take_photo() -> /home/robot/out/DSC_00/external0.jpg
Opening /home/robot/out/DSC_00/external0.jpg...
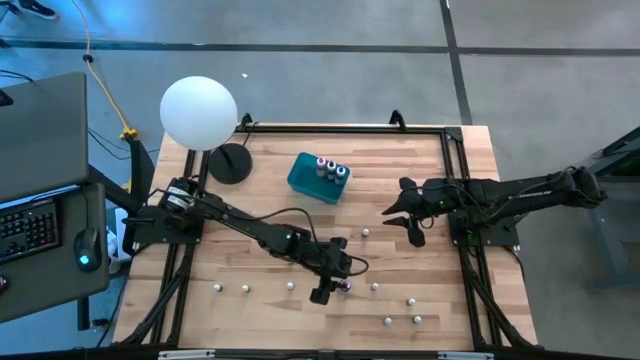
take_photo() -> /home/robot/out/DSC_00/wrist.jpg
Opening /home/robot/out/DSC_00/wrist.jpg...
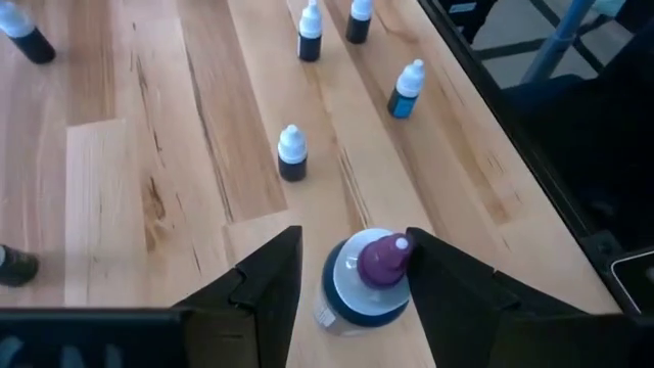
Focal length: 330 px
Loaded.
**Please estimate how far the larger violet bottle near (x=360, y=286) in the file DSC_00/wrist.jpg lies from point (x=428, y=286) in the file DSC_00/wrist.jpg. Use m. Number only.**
0.027

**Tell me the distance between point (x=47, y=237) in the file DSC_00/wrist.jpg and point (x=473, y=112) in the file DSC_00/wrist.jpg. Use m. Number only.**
0.322

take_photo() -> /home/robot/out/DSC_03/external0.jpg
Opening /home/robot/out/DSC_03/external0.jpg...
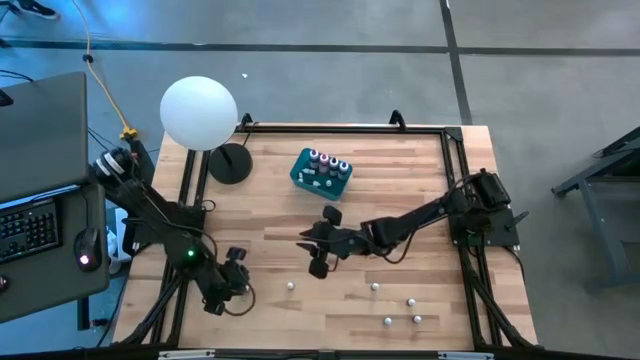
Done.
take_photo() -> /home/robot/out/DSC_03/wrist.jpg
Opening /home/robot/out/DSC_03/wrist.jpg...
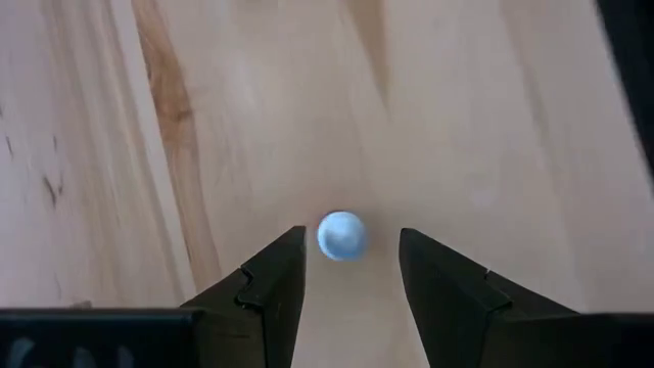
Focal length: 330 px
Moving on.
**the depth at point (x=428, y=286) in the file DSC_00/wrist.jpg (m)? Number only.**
0.088

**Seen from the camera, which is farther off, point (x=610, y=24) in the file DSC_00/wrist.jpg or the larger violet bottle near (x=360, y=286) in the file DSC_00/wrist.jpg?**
point (x=610, y=24) in the file DSC_00/wrist.jpg

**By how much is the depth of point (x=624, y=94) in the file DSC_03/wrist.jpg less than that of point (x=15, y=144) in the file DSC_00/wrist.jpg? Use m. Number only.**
0.050

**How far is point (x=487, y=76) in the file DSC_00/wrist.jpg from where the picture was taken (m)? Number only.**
0.304

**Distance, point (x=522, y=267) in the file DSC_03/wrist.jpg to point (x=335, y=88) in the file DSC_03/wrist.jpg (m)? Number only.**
0.129

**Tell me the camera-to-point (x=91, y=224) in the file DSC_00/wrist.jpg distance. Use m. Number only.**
0.207

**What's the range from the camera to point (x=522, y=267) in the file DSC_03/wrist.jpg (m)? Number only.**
0.164

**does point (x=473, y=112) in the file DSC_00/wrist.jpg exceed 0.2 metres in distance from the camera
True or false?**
True.

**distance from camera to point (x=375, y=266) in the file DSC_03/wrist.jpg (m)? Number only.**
0.158

